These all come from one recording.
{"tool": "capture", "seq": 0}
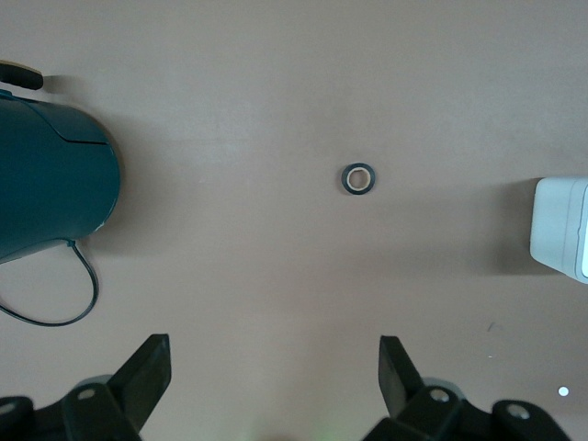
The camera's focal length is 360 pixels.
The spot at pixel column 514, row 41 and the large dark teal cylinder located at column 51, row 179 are 0.690 metres apart.
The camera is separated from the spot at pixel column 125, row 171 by 0.603 metres.
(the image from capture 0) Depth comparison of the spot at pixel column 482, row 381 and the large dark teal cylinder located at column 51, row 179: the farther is the spot at pixel column 482, row 381.
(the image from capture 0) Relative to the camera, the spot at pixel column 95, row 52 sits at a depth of 0.569 metres.
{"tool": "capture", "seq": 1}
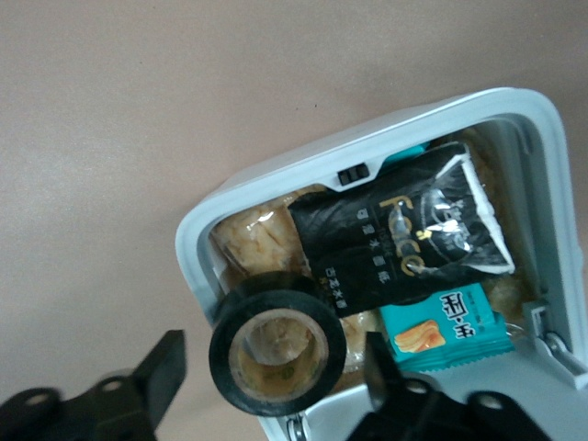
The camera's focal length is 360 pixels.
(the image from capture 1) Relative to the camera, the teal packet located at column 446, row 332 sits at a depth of 0.164 metres.
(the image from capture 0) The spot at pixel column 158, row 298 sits 0.644 metres from the camera.
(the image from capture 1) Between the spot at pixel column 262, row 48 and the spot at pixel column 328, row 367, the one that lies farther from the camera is the spot at pixel column 262, row 48.
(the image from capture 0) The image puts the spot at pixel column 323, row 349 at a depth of 0.652 metres.
